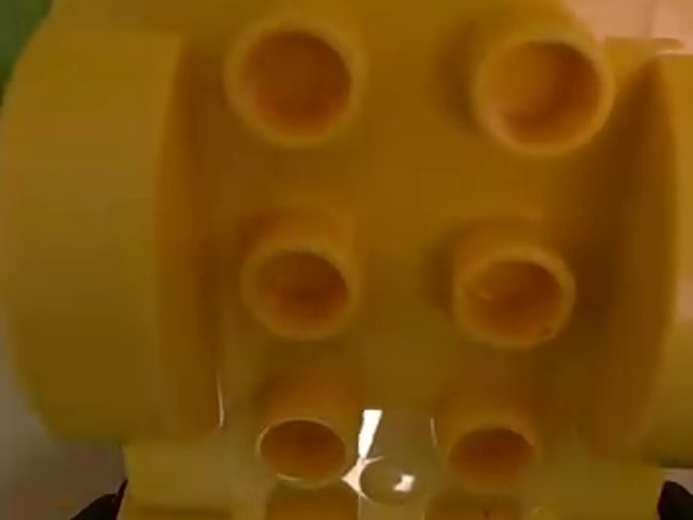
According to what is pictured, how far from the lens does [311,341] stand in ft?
0.224

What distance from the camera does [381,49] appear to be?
0.057 metres

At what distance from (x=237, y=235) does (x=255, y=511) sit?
3.1 cm

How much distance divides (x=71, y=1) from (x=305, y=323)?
0.030m

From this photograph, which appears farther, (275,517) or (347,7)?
(275,517)

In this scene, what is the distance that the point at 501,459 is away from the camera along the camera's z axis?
0.238 ft

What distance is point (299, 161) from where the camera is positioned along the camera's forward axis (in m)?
0.060

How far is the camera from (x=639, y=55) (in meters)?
0.056

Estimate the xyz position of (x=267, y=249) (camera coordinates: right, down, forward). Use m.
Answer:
(-0.006, -0.001, 0.060)

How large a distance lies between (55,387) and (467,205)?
34 millimetres

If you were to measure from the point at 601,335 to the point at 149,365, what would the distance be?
1.45 inches

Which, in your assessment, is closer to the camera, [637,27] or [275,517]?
[637,27]

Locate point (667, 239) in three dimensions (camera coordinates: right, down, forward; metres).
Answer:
(0.023, -0.001, 0.054)

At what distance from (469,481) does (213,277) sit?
0.030 meters

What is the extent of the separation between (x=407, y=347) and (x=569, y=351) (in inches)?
0.55

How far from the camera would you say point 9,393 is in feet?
0.356

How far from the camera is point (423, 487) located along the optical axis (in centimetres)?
7.7

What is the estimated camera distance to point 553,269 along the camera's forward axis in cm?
6.1

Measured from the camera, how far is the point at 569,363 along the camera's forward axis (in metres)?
0.068

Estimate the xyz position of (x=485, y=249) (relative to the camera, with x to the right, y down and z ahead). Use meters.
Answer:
(0.011, -0.001, 0.061)
